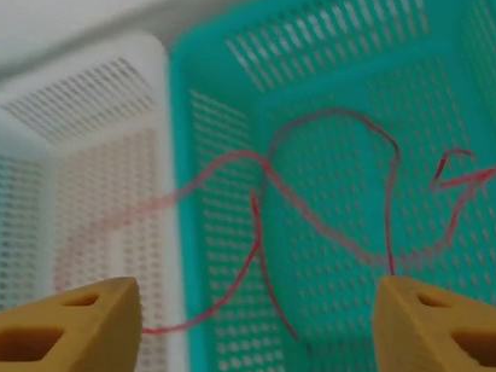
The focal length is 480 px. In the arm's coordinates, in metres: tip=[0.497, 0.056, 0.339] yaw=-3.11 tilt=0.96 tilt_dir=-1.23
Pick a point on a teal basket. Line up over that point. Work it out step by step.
Teal basket: pixel (409, 34)
Where the gripper would land: (427, 331)
Offset right in the image ≈ 0.021 m, ignoring height (the point only appears left of the landing spot because of the viewpoint)
Offset up in the image ≈ 0.240 m
Image right, in the arm's axes = (cos(yaw), sin(yaw)) = (cos(-3.11), sin(-3.11)) = (-1.000, -0.032)
Image up, in the arm's axes = (-sin(yaw), cos(yaw)) = (0.032, -1.000)
Move = offset right × image right + offset up × image up = 0.021 × (-1.000, -0.032) + 0.240 × (0.032, -1.000) = (-0.013, -0.241) m
New position = tip + move = (0.497, 0.056) + (-0.013, -0.241) = (0.484, -0.185) m
Length of the move = √((-0.013)² + (-0.241)²) = 0.241 m
Already lined up (within 0.02 m)? 0.241 ≥ 0.02, so no
